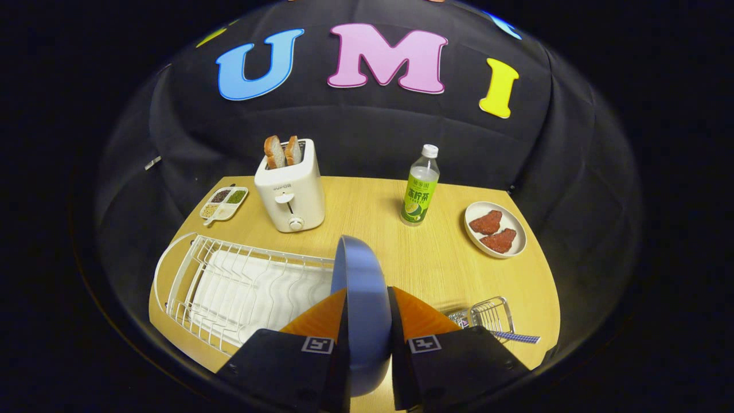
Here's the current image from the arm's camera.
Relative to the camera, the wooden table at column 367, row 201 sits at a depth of 50.5 centimeters.
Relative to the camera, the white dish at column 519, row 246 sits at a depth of 37.7 centimeters.
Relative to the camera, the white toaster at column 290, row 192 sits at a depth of 31.6 centimeters.
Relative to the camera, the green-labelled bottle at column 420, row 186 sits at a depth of 35.2 centimeters.
